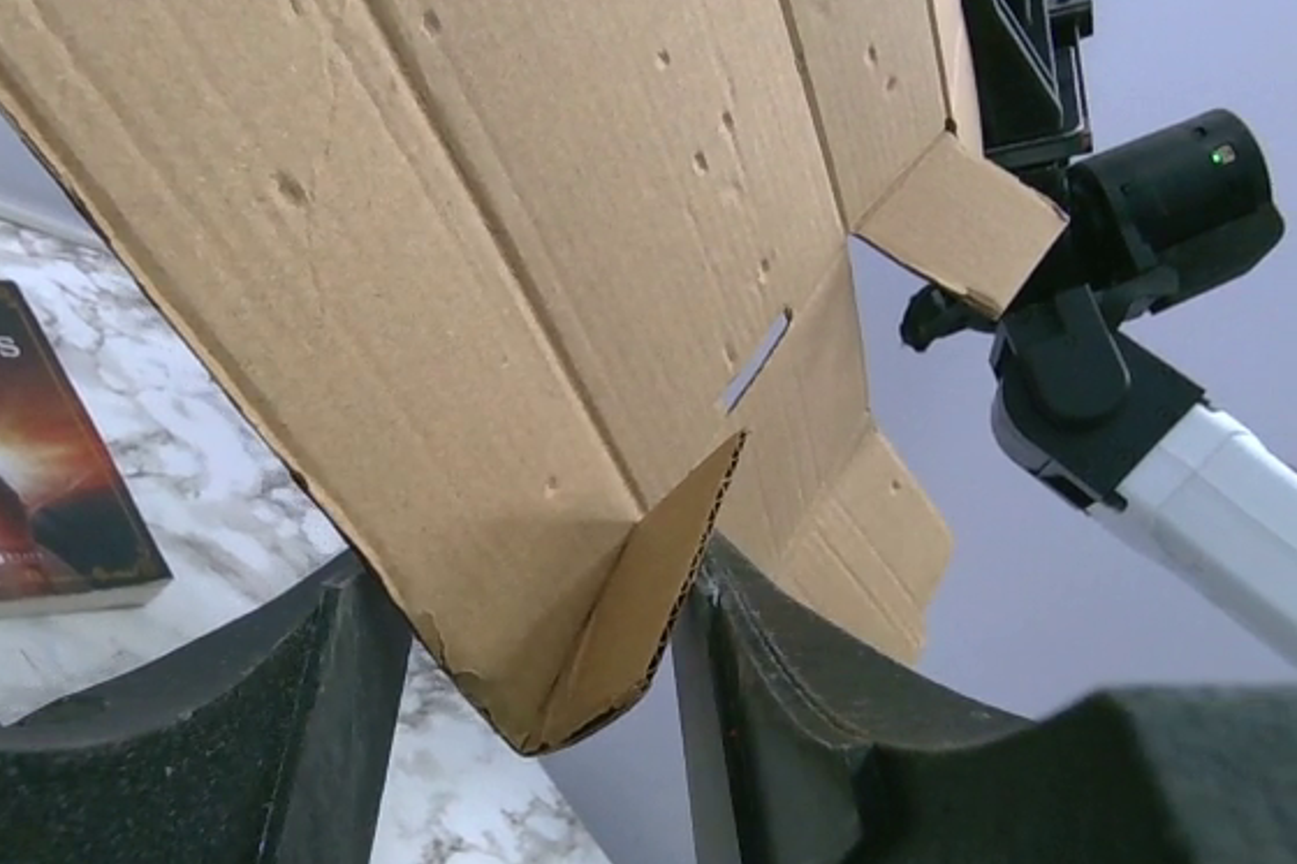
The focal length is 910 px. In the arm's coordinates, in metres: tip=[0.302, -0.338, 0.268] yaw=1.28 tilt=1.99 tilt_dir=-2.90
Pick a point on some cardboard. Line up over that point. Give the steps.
Cardboard: pixel (489, 158)
Going straight down, the gripper lands at: (539, 539)
Error right in the image ≈ -0.048 m
Error up in the image ≈ -0.011 m (measured parallel to the ground, though from here the point appears above the landing spot)
Image right, in the arm's axes = (cos(yaw), sin(yaw)) = (cos(1.28), sin(1.28)) = (0.287, 0.958)
Image up, in the arm's axes = (-sin(yaw), cos(yaw)) = (-0.958, 0.287)
Move = error right × image right + error up × image up = -0.048 × (0.287, 0.958) + (-0.011) × (-0.958, 0.287) = (-0.003, -0.049) m
New position = tip + move = (0.302, -0.338) + (-0.003, -0.049) = (0.299, -0.387) m
Length of the move = √((-0.003)² + (-0.049)²) = 0.049 m
Already lined up (within 0.02 m)? 0.049 ≥ 0.02, so no
